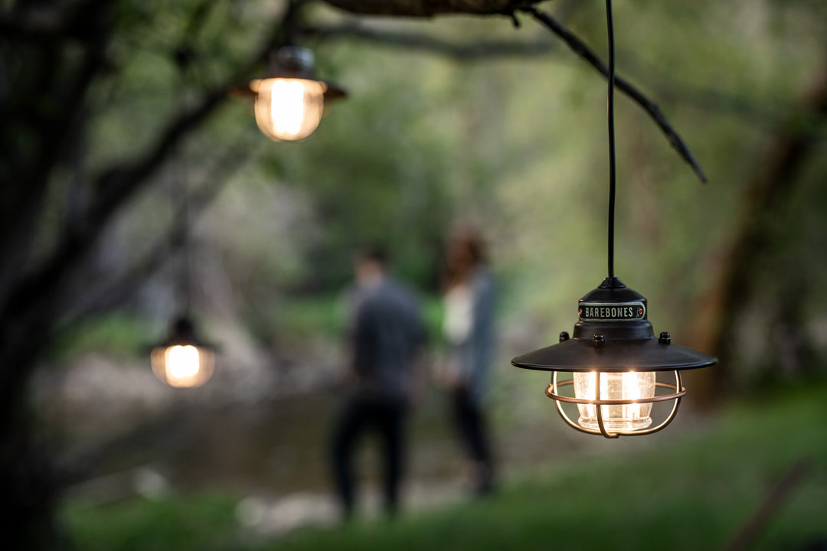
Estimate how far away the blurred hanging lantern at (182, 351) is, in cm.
341.2
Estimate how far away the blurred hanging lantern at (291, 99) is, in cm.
242.0
